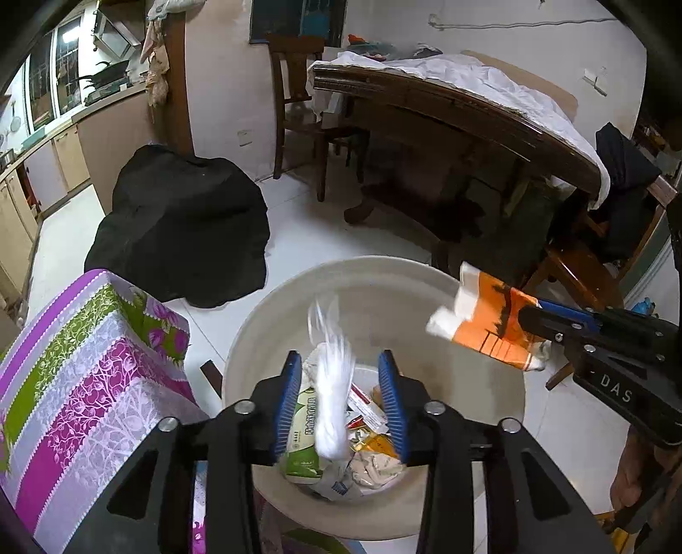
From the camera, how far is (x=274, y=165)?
1.48m

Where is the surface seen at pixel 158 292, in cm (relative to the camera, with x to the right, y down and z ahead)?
(-66.6, 0.7, 79.5)

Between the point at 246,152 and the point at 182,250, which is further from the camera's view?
the point at 246,152

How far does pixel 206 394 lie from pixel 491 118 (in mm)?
970

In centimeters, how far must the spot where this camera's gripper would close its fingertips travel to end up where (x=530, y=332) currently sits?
11.9

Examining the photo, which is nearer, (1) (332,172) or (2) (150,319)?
(2) (150,319)

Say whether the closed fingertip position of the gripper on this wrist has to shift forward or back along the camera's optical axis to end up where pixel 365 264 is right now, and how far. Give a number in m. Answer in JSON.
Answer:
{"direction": "forward", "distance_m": 0.117}

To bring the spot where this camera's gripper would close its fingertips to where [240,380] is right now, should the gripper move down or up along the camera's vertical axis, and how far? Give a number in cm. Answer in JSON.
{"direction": "down", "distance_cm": 3.5}

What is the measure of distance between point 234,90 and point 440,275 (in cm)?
136.9

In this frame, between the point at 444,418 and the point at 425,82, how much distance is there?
58.9 centimetres

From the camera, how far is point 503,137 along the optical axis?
0.36 meters

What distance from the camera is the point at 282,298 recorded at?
0.22 m

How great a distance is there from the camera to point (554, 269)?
604mm

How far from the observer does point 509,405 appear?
0.574 ft

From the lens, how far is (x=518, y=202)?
3.474 feet

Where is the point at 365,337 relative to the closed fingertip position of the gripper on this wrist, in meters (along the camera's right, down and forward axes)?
(0.032, 0.025, 0.203)

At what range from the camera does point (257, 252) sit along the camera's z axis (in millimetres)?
1020

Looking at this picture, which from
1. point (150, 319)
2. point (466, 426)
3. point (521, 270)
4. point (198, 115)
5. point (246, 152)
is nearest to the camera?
point (466, 426)

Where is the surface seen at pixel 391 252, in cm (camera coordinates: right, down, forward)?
(22.2, -16.3, 112.0)

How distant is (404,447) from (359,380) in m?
0.30

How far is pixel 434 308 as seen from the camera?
0.26m

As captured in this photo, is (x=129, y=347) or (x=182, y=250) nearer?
(x=129, y=347)

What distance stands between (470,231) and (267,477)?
4.683ft

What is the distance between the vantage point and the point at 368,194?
42.31 inches

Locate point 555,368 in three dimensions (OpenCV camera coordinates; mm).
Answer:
(905, 330, 794)

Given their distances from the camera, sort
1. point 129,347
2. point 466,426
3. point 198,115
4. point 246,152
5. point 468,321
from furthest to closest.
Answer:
1. point 246,152
2. point 198,115
3. point 129,347
4. point 468,321
5. point 466,426

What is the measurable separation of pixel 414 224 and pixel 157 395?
3.293 feet
